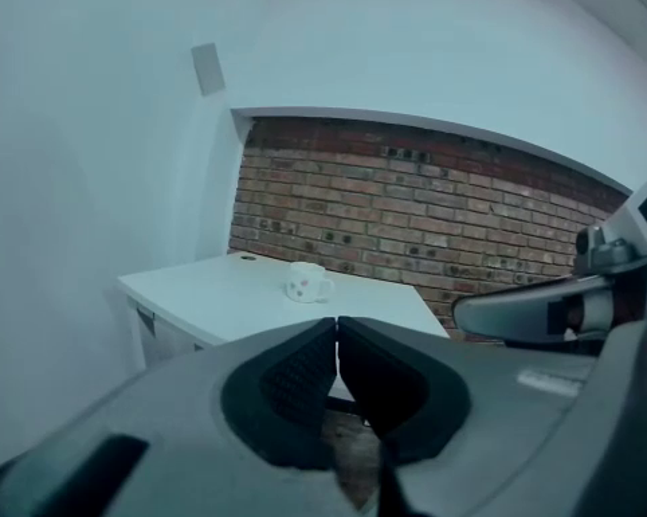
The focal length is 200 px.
i need the depth for the cup at [308, 282]
Use centimeters. Reply in plain English.
Answer:
Approximately 51.3 cm.
Camera-to-point [363, 232] range in centimeters? Reply in plain English.
Answer:
Roughly 83.7 cm from the viewpoint.
i need the depth for point [415, 266]
Use centimeters. Reply in plain English.
Answer:
Depth: 81.8 cm.
